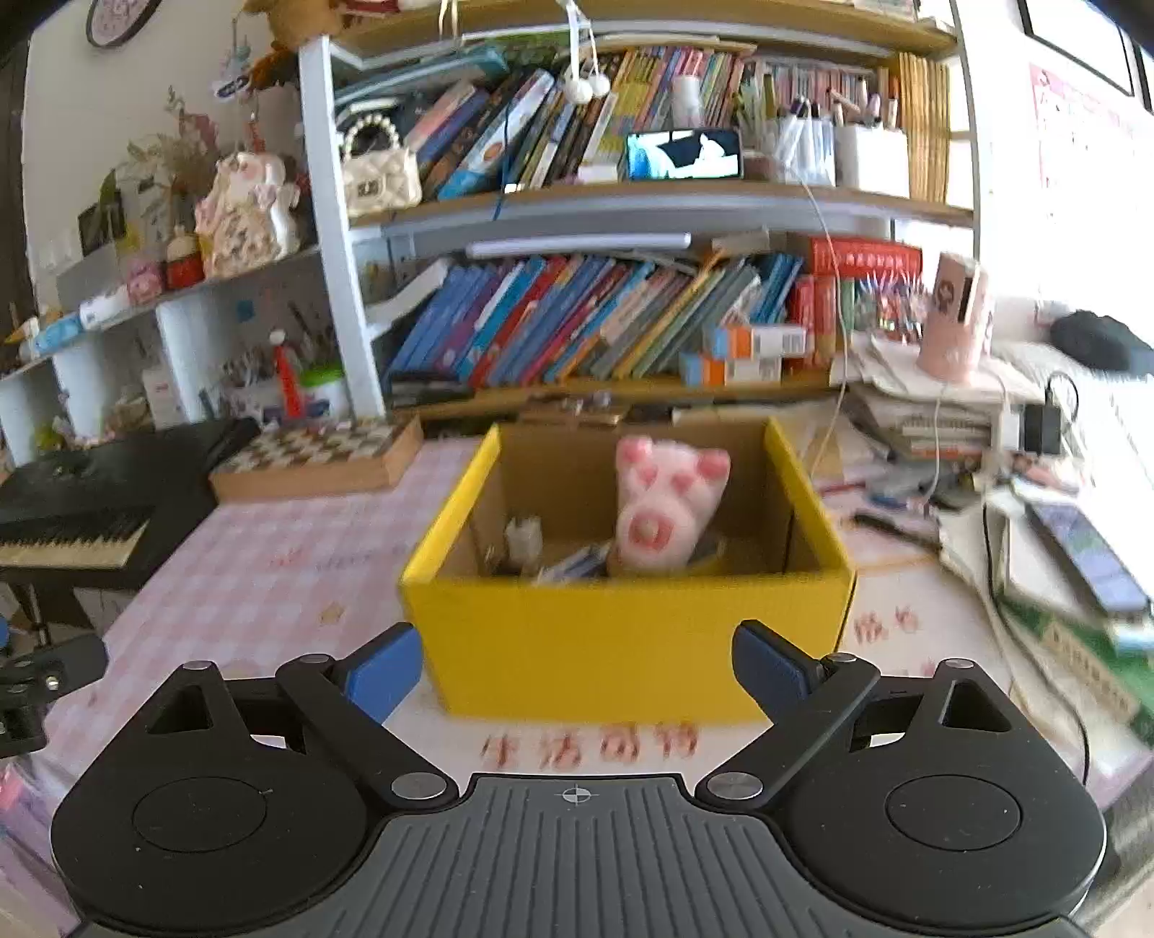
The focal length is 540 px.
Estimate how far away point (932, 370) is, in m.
0.572
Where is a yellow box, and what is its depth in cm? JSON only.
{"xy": [511, 649], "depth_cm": 27.4}
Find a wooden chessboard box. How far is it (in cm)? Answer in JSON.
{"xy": [370, 454], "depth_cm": 60.2}
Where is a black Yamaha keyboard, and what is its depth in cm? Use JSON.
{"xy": [117, 519], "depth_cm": 58.5}
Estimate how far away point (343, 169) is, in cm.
56.5
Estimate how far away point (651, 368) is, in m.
0.775
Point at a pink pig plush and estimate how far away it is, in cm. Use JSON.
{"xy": [671, 486], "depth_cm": 36.5}
